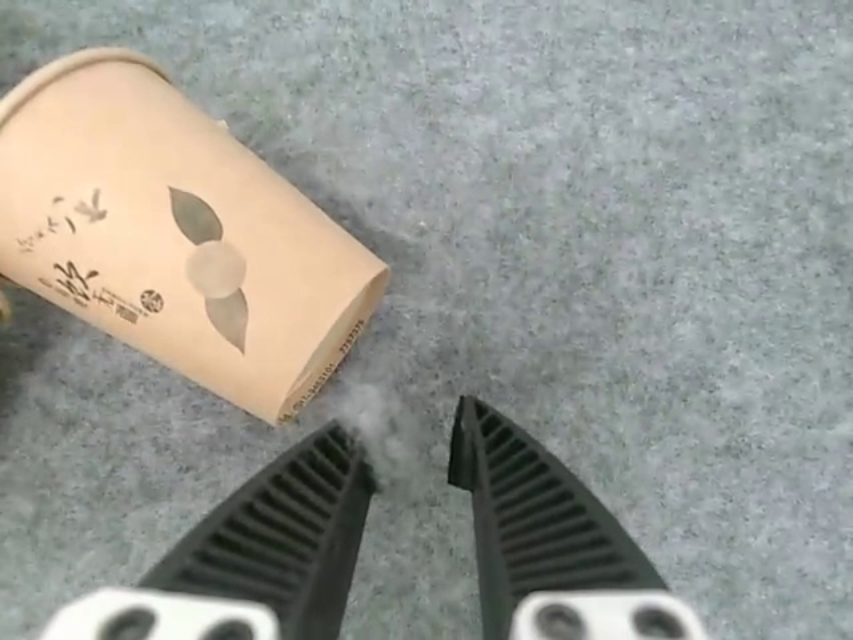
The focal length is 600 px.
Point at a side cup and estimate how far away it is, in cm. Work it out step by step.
Position in the image: (175, 267)
Opposite edges: (91, 325), (243, 146)
Apparent size = sqrt((243 - 91)^2 + (325 - 146)^2) = 235 px
Real size ≈ 5.9 cm
Depth = focal length * real size / apparent size = 600 * 5.9 / 235 = 15.1 cm
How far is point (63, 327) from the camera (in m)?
0.191
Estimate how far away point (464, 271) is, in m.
0.210
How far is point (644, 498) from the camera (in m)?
0.186
